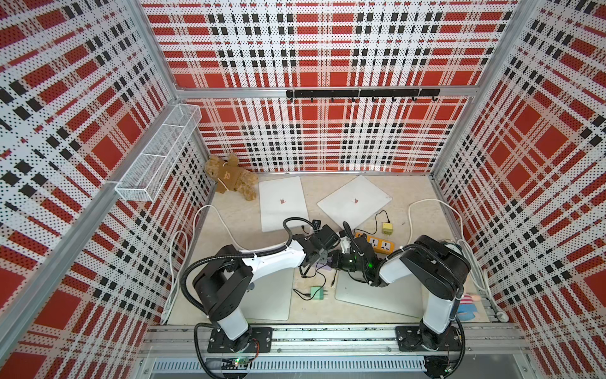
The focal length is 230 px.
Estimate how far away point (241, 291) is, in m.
0.455
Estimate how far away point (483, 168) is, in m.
0.924
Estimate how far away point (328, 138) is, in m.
1.135
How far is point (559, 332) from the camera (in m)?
0.646
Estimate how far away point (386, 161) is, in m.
1.247
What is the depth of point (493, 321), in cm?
80.8
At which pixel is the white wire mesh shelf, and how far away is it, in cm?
(142, 180), 69.5 cm
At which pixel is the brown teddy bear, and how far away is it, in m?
(228, 175), 1.115 m
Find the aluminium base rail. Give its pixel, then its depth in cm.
(298, 352), 73.9 cm
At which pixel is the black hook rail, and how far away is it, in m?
(352, 94), 0.900 m
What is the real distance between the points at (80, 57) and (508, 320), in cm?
148.0
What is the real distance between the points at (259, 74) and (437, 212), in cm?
96.8
